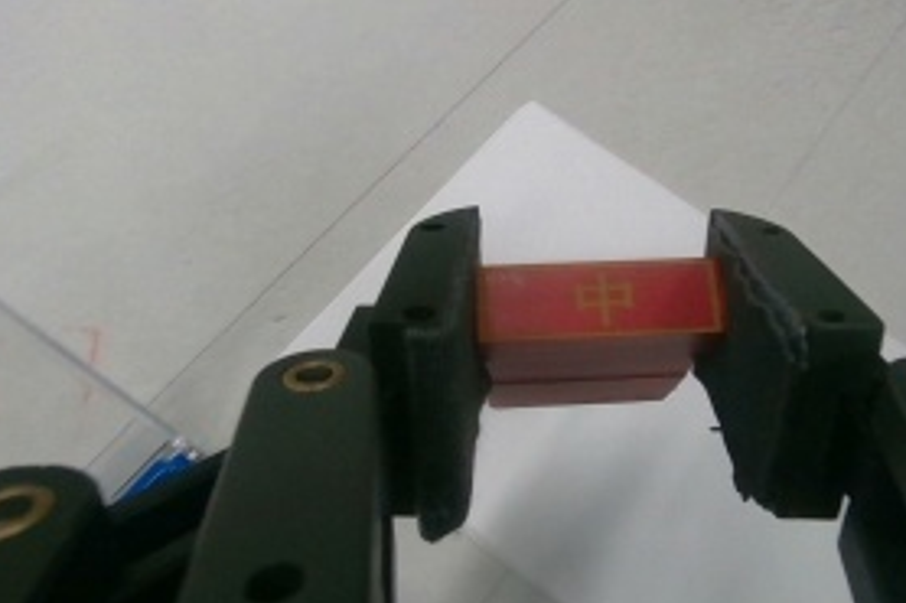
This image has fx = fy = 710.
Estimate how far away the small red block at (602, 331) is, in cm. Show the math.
Actual size ≈ 3.4 cm
Endpoints: (480, 337), (725, 326)
Size in the image = √((725 − 480)² + (337 − 326)²) = 245 px
Distance = focal length × actual size / size in the image = 710 × 3.4 / 245 = 9.9 cm
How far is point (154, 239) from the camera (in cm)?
18.5
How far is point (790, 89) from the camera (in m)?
0.221
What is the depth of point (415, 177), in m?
0.198
